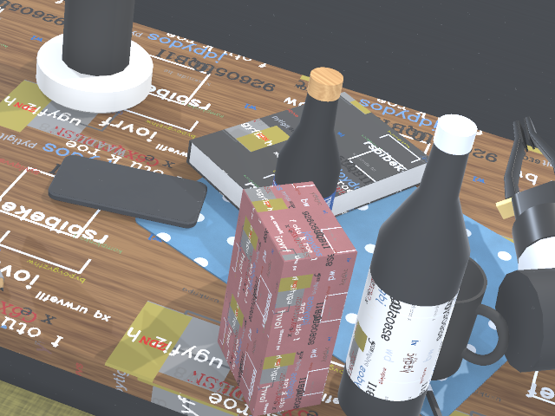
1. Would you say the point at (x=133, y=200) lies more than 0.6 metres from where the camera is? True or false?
true
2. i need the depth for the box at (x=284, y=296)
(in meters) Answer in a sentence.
The box at (x=284, y=296) appears at a camera distance of 1.02 metres.
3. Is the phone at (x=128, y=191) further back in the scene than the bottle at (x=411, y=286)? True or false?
true
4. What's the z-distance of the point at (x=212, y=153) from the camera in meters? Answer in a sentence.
The z-distance from the camera to the point at (x=212, y=153) is 1.35 metres.
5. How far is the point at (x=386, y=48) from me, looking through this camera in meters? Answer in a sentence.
By my estimate, the point at (x=386, y=48) is 1.69 metres from the camera.
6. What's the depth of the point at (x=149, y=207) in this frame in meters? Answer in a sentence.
The distance between the lens and the point at (x=149, y=207) is 1.29 metres.
